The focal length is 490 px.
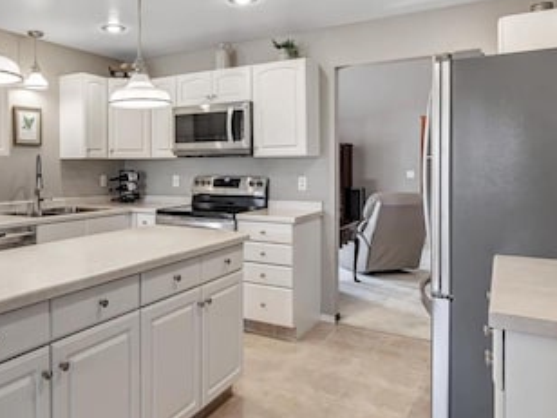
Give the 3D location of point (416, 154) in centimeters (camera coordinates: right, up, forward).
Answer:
(189, 82, 751)

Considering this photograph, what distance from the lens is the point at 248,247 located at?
389cm

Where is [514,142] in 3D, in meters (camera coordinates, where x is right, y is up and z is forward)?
(0.96, 0.30, 2.28)

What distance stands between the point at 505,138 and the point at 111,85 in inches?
139

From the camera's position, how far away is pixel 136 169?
202 inches

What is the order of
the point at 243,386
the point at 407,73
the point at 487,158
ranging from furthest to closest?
the point at 407,73 → the point at 243,386 → the point at 487,158

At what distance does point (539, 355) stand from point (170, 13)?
126 inches

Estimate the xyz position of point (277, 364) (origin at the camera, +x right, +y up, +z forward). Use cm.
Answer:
(-5, -102, 342)

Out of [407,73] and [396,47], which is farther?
[407,73]

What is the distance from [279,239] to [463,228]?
65.1 inches

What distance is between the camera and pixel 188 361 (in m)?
2.31

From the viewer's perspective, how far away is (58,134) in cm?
432

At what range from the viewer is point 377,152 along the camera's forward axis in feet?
25.8

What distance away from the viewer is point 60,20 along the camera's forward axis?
139 inches

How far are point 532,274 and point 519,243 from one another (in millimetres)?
386

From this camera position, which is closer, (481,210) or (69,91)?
(481,210)

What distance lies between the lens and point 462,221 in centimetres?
238

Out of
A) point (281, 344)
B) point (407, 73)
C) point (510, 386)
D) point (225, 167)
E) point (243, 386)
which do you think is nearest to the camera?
point (510, 386)

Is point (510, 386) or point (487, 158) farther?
point (487, 158)

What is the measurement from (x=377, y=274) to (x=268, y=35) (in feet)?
10.5

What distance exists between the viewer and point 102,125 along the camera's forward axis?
4445 mm

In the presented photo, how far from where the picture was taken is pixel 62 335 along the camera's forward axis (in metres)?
1.58

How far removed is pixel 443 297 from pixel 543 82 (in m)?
1.01
